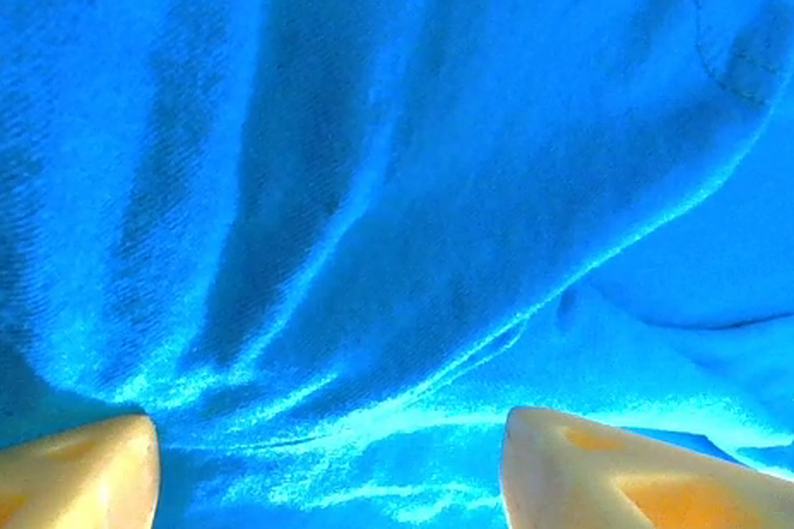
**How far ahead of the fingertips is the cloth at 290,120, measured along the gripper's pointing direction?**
1.1cm

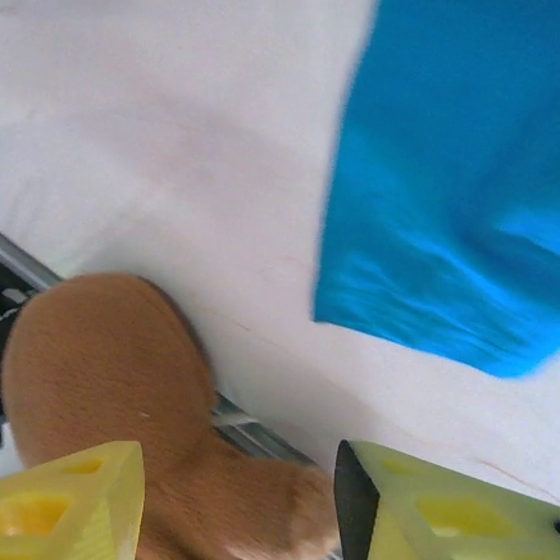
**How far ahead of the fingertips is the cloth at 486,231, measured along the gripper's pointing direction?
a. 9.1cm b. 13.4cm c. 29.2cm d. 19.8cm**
a. 9.1cm

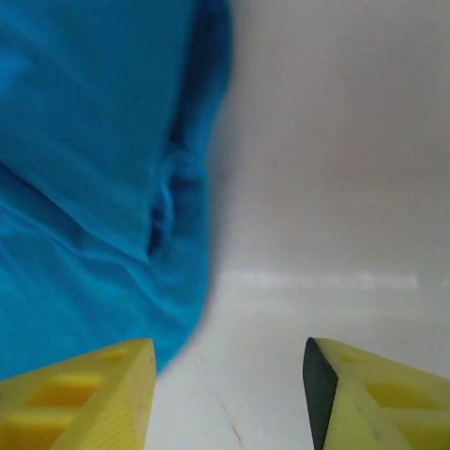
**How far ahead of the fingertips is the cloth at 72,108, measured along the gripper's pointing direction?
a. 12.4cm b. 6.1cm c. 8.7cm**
c. 8.7cm

